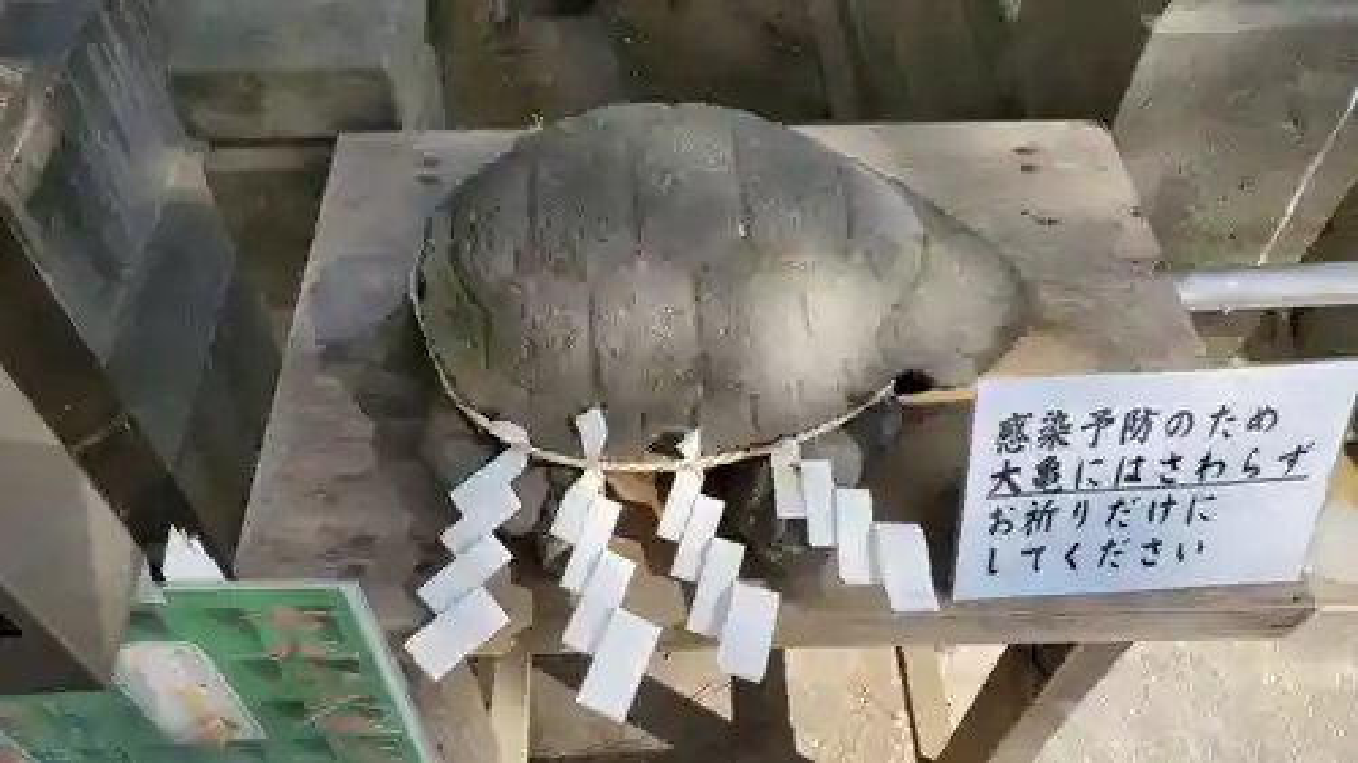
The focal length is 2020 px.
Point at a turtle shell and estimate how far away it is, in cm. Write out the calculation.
Position in the image: (699, 283)
Edges: (416, 278), (1025, 294)
Apparent span = sqrt((1025 - 416)^2 + (294 - 278)^2) = 609 px
Real span: about 43.9 cm
Distance from the camera = focal length * real span / apparent span = 2020 * 43.9 / 609 = 145.6 cm
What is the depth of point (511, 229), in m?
1.470
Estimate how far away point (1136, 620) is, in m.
1.455
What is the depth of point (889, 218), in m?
1.503
